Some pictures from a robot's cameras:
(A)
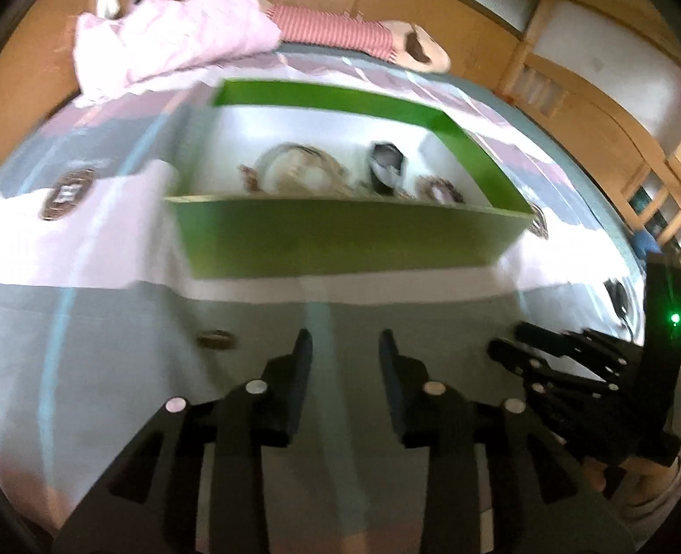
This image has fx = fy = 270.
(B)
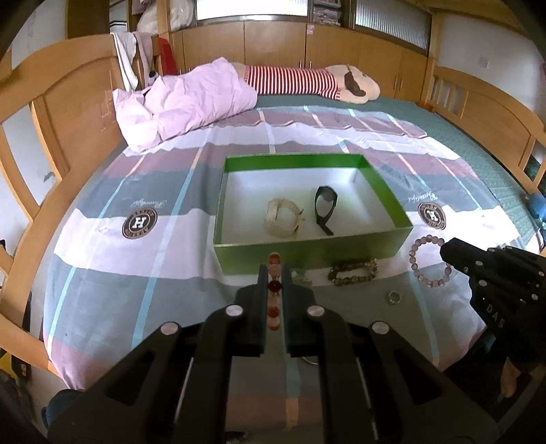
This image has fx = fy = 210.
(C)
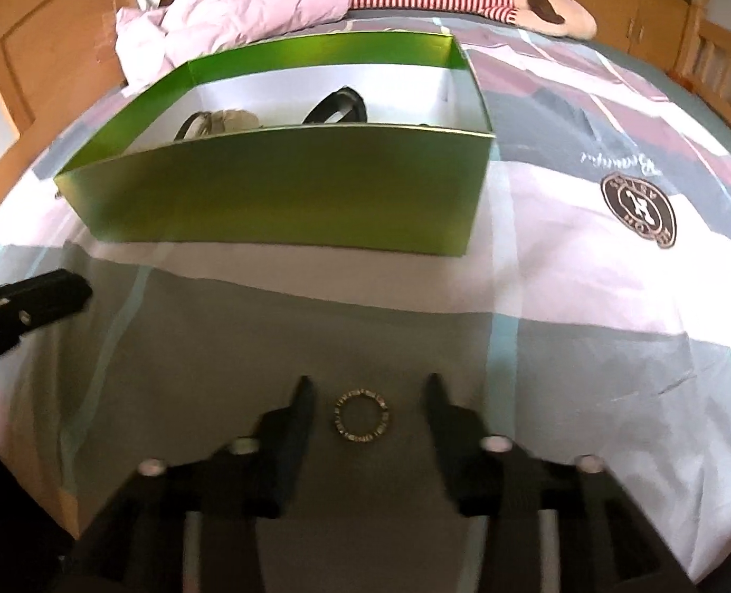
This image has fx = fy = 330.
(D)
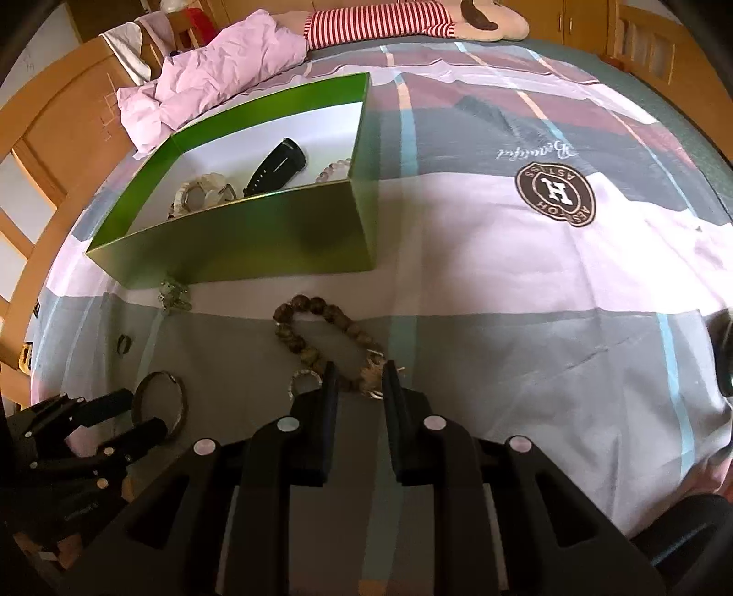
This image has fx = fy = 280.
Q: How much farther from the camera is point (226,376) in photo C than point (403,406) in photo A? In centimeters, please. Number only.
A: 6.2
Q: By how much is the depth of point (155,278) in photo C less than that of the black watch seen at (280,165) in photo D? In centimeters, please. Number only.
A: 6.6
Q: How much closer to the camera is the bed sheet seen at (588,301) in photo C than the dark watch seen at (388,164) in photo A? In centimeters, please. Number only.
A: 13.1
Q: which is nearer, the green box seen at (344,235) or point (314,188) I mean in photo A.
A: green box seen at (344,235)
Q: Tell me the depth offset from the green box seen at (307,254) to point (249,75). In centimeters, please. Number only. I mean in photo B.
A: 65.7
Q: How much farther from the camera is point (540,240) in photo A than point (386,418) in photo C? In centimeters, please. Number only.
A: 18.6
